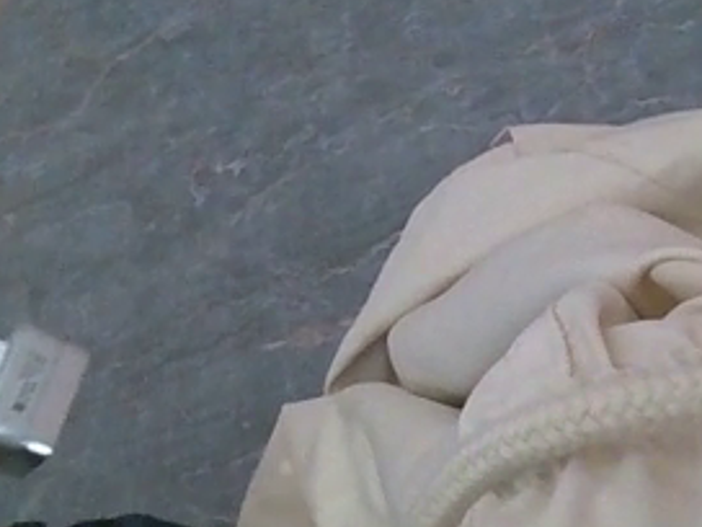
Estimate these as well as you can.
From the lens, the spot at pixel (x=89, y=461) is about 49.2 cm away.
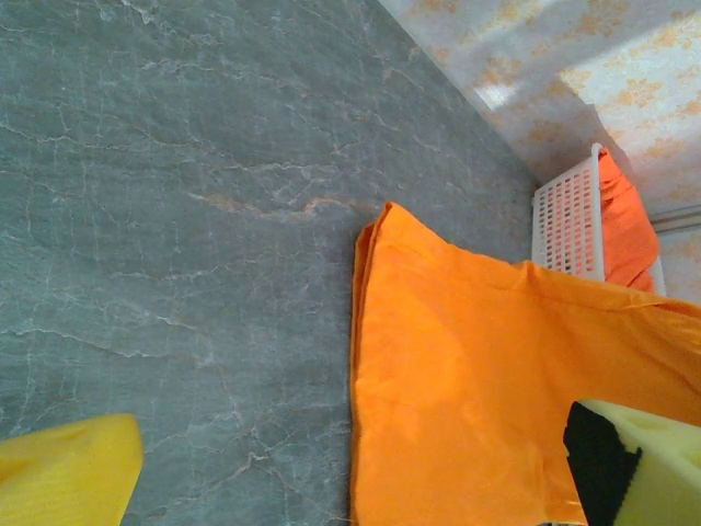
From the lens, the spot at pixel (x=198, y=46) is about 29.1 cm away.
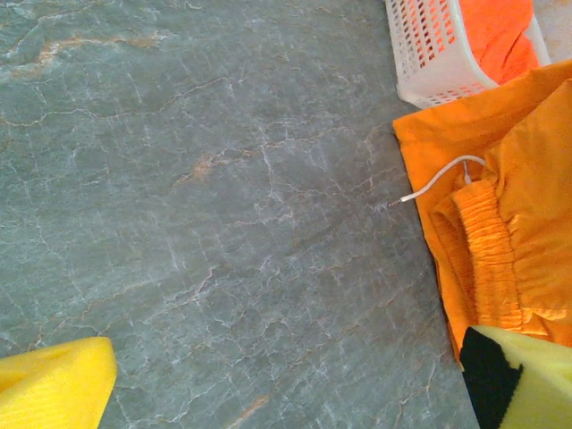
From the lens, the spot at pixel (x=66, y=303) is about 18.6 cm away.
